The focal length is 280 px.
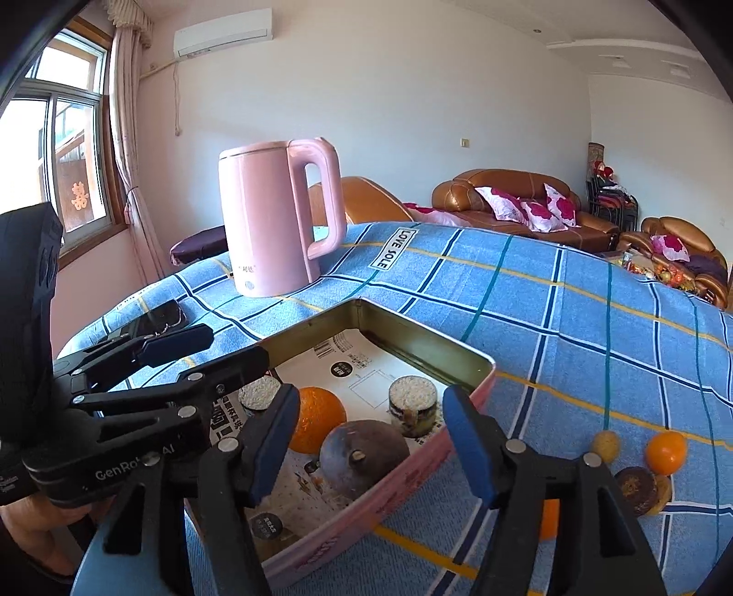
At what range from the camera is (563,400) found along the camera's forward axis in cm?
18.3

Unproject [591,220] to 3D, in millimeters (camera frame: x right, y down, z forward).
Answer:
(2500, -1072, 2312)

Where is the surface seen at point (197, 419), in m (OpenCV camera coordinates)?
(-0.056, 0.034, 0.075)

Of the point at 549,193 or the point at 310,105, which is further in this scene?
the point at 549,193

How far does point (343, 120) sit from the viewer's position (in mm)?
1863

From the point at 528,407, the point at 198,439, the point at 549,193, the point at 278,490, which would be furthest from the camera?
the point at 549,193

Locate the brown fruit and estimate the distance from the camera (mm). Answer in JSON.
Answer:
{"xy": [364, 459], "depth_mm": 124}

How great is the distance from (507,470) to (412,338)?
169mm

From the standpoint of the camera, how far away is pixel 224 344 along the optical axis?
0.277m

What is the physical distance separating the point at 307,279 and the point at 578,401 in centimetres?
37.0

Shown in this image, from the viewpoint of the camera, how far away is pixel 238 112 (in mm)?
1560

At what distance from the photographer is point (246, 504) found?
57 millimetres

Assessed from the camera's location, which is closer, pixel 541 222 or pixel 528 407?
pixel 528 407

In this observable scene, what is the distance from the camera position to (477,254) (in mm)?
357

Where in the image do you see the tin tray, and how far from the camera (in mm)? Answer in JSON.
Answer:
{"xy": [426, 339], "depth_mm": 217}

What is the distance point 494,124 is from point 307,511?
321.5cm

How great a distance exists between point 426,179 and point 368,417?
2.548 m

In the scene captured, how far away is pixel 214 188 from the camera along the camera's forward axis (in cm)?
178.9

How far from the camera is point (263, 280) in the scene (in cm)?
37.1
